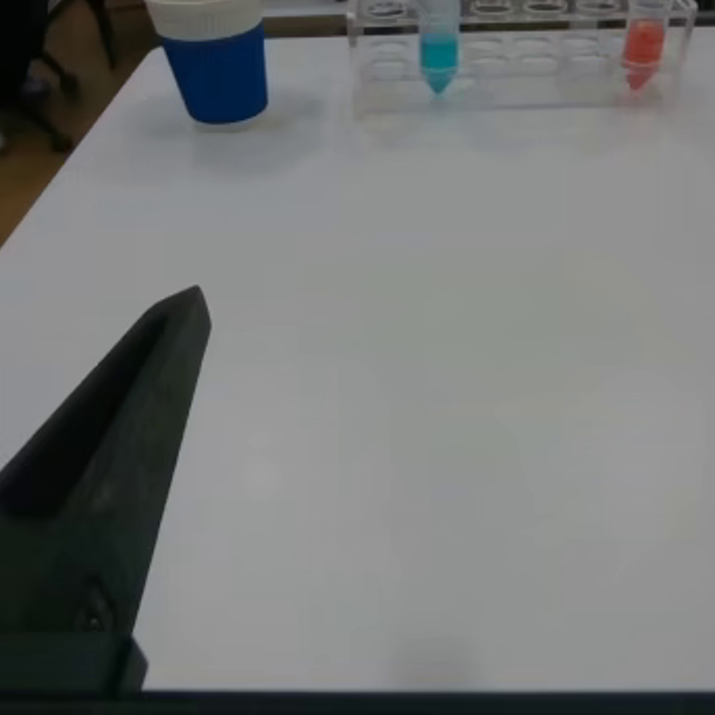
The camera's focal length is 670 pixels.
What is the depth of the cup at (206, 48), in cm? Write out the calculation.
Actual span ≈ 6.5 cm
Endpoints: (164, 51), (263, 45)
Span in pixels = sqrt((263 - 164)^2 + (51 - 45)^2) = 99 px
Depth = focal length * actual span / span in pixels = 670 * 6.5 / 99 = 44.0 cm
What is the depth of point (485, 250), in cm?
37.4
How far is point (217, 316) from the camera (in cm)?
33.8
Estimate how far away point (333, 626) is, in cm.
22.5
